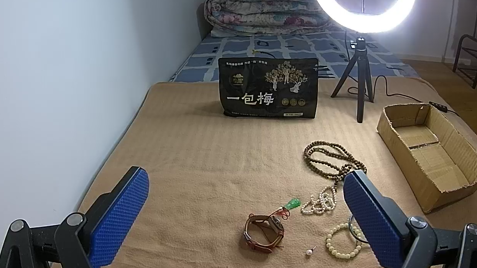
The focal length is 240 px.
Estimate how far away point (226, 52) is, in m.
1.069
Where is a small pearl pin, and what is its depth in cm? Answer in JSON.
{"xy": [309, 251], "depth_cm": 28.1}
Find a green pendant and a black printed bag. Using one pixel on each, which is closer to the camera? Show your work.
Green pendant: at (293, 203), depth: about 36.1 cm
Black printed bag: at (269, 88), depth: about 55.8 cm
Compare the depths: 36.1 < 55.8
Answer: green pendant
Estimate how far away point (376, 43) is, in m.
1.128
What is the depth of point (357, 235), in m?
0.289
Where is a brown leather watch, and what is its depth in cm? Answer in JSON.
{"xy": [263, 232], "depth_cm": 32.1}
